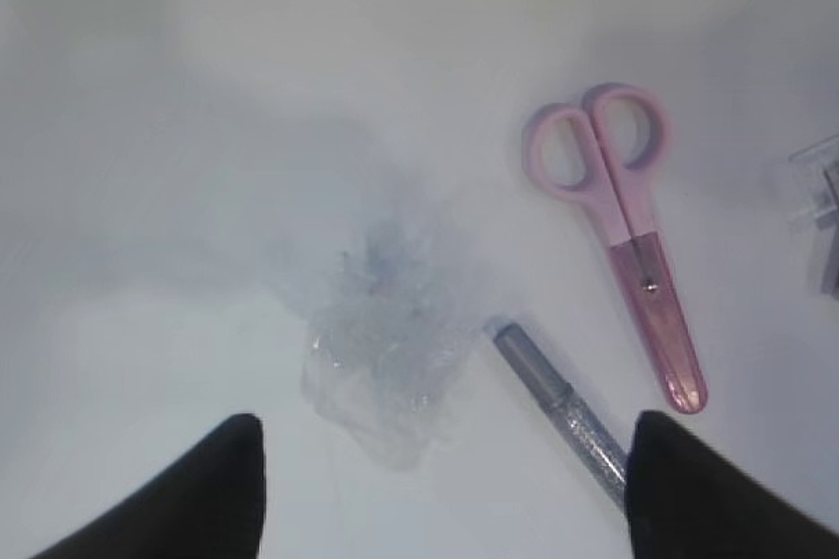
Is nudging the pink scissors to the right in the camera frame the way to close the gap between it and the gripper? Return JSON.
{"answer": "no"}
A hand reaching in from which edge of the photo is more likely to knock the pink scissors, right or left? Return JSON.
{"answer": "right"}
